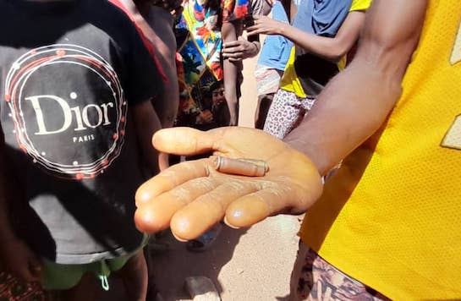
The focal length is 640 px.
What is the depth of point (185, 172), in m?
0.48
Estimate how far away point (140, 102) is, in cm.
68.7
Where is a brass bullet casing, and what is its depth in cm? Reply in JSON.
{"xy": [241, 166], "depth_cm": 48.7}
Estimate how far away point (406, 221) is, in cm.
54.0
